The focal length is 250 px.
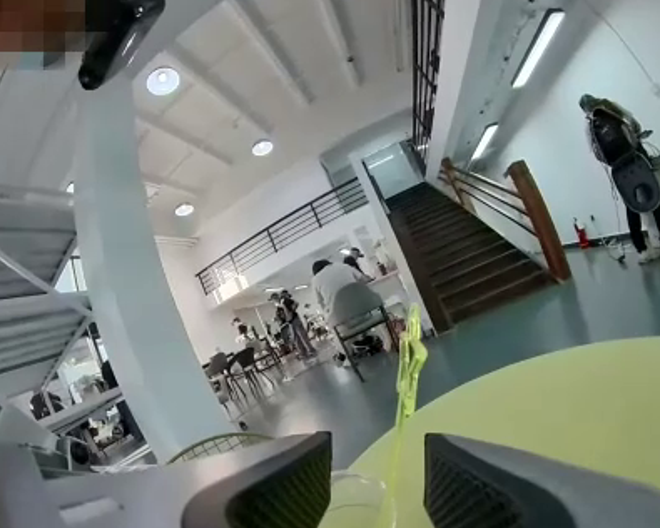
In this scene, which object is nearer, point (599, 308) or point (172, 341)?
point (172, 341)

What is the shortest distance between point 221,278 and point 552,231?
7.682 metres

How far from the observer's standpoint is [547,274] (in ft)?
6.333

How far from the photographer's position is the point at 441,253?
3.124 meters

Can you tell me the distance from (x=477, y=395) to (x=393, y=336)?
2.023m

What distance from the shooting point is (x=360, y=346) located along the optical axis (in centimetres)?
271.7

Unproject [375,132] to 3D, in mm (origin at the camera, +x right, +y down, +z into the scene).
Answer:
(1142, -3691, 6758)

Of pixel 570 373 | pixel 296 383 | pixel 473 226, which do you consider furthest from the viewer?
pixel 473 226

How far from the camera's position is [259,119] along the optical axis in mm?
6679

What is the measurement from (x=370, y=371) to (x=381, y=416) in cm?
88.1

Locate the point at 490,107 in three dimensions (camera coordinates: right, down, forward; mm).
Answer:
(2260, -2472, 3112)

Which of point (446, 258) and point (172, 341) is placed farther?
point (446, 258)

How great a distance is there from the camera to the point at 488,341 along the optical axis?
4.731 feet

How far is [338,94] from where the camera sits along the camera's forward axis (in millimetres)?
6713

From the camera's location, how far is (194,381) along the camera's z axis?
0.835 meters

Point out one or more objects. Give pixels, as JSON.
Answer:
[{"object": "yellow-green star stick", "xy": [405, 390]}]

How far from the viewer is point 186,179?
7110mm

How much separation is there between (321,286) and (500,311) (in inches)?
64.26
